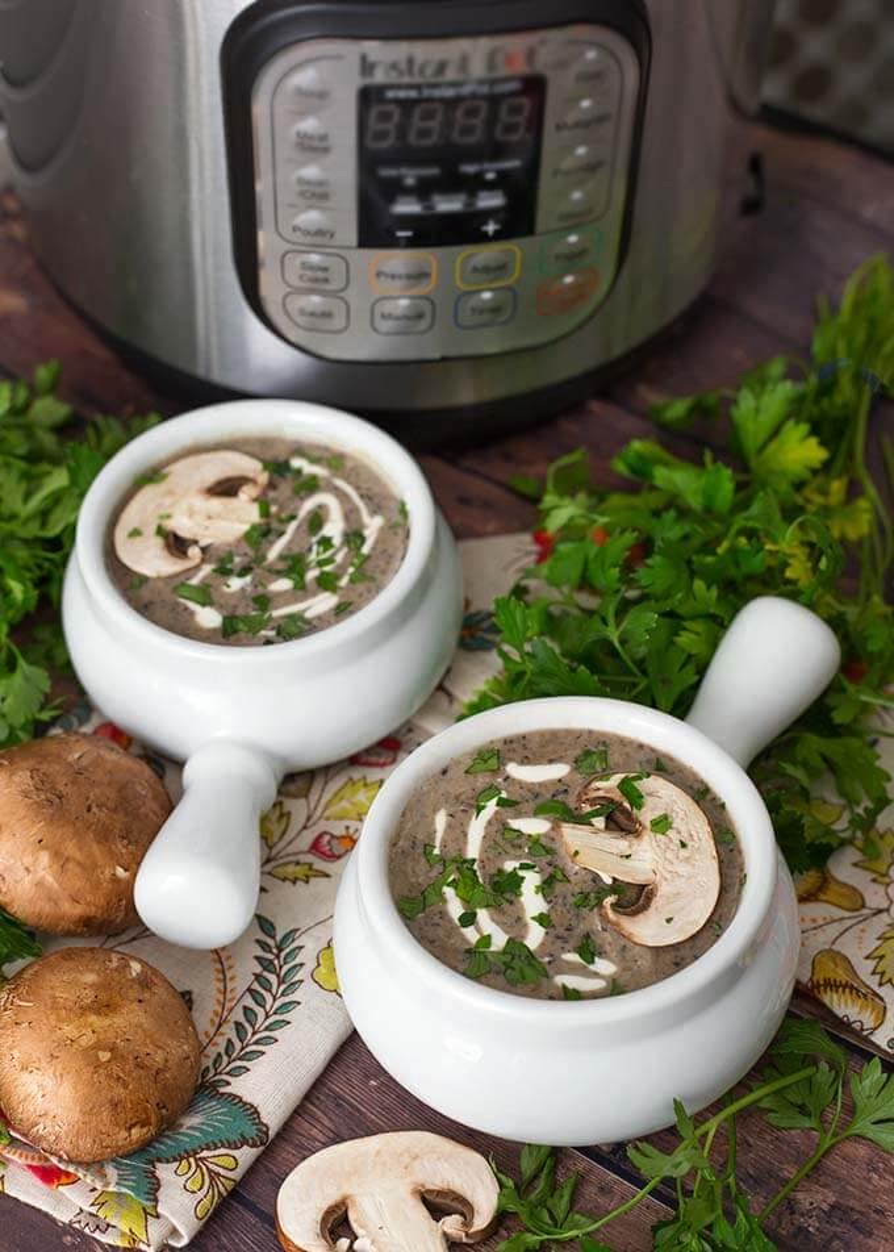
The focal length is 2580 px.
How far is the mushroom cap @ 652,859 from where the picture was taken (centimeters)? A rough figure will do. Estimated at 73 cm.
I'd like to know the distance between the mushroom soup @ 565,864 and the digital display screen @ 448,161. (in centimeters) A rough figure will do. About 25 cm.
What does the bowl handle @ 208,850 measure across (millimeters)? 30 mm, roughly.
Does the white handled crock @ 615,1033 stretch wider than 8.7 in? no
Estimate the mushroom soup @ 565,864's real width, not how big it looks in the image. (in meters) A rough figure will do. Best guess: 0.10 m.
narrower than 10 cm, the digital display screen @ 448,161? yes
